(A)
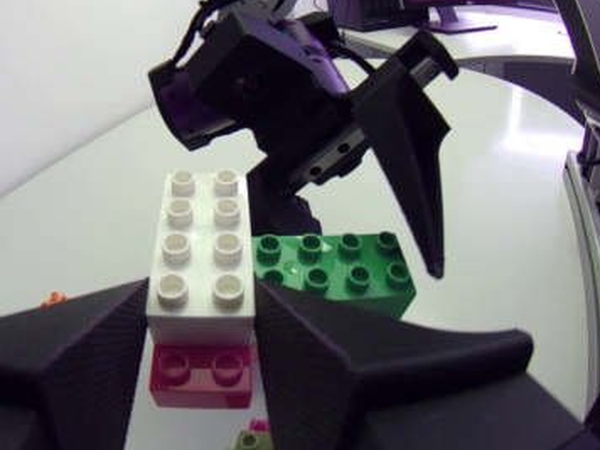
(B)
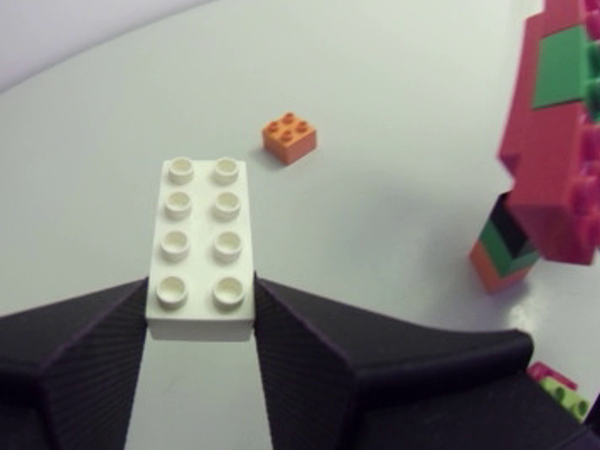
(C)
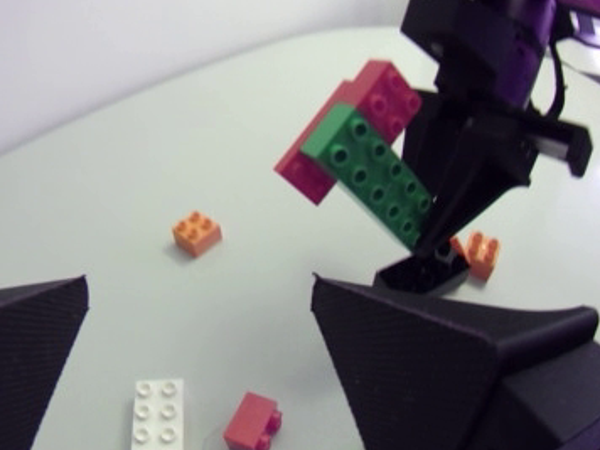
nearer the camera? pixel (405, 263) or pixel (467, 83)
pixel (467, 83)
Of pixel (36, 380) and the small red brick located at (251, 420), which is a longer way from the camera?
the small red brick located at (251, 420)
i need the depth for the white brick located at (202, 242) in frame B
4.6 inches
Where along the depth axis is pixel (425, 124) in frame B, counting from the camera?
12.6 inches
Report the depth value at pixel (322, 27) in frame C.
36.0 inches
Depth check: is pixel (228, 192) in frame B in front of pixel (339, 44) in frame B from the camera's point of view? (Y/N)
Y
